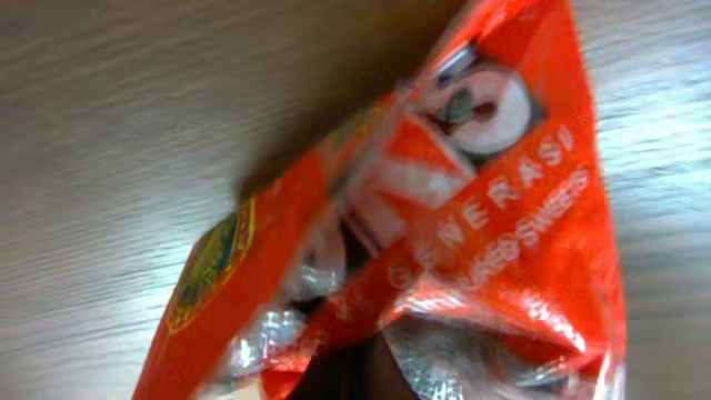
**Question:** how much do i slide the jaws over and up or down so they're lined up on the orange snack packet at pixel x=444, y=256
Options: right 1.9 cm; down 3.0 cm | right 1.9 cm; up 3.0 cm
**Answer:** right 1.9 cm; up 3.0 cm

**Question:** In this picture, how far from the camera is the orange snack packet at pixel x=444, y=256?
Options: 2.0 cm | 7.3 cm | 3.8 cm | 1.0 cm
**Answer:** 7.3 cm

